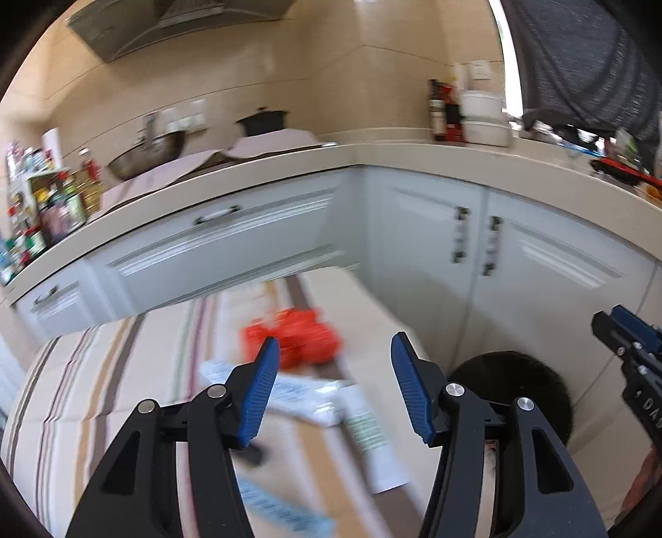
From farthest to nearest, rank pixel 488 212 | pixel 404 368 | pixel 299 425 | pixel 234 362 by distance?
pixel 488 212
pixel 234 362
pixel 299 425
pixel 404 368

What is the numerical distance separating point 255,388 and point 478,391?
47.7 cm

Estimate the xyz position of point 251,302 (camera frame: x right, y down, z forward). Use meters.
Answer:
(-0.120, 0.035, 0.353)

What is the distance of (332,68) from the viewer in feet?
2.432

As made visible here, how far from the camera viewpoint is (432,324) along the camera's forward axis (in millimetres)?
646

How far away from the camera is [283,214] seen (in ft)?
2.110

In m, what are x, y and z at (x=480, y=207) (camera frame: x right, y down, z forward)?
(0.267, -0.131, 0.399)

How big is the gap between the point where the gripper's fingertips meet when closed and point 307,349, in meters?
0.104

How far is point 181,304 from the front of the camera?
1.209 ft

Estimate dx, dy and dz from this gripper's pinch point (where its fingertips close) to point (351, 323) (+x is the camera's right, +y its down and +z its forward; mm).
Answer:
(19, 18, 162)

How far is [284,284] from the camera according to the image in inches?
15.27

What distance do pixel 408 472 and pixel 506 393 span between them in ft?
1.316

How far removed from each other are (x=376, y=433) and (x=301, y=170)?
0.591 meters

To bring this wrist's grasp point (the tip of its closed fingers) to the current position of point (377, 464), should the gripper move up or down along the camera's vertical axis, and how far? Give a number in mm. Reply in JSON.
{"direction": "down", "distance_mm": 97}

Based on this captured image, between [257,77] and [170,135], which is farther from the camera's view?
[257,77]

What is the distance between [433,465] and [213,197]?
614 millimetres

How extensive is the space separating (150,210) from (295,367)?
0.500 metres

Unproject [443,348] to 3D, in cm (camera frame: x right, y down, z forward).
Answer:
(30.0, 19.3, 63.7)

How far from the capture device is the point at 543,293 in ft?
1.070

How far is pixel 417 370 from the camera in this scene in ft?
0.290

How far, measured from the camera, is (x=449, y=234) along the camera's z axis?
0.496 metres

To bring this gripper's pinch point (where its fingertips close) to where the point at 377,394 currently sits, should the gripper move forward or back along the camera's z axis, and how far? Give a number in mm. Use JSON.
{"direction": "forward", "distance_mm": 75}

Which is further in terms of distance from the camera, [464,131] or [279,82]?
[279,82]

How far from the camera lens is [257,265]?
66.5 cm

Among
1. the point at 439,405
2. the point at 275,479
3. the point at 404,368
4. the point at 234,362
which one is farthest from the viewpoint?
the point at 234,362

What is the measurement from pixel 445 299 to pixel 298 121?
3.322 ft
